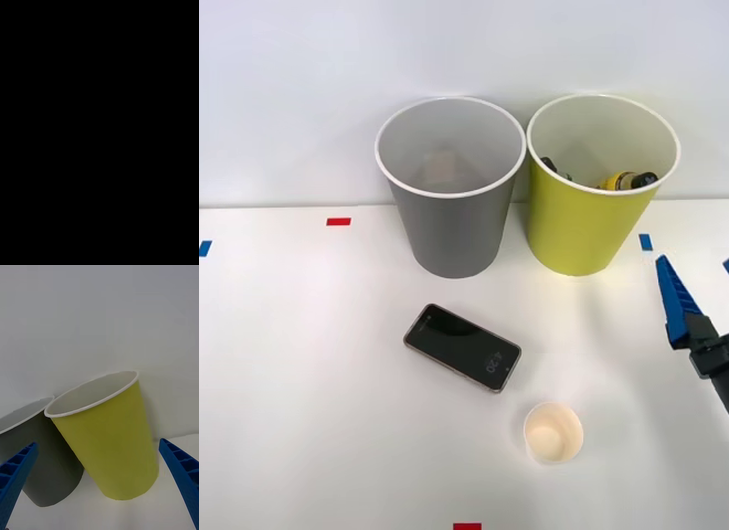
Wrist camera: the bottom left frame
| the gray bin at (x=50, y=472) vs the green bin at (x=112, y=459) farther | gray bin |
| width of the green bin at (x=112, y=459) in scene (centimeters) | 17 |
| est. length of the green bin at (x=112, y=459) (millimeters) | 282 |
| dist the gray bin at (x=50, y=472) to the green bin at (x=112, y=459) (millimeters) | 168 |
